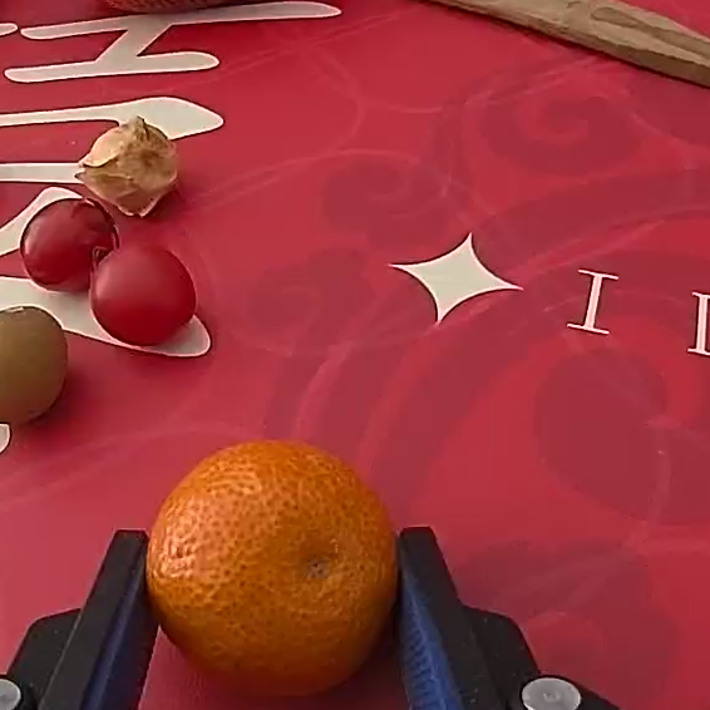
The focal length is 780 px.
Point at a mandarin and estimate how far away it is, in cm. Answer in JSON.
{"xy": [271, 565], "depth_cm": 10.0}
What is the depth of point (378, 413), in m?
0.15
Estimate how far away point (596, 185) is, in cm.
18.5
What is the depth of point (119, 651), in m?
0.09
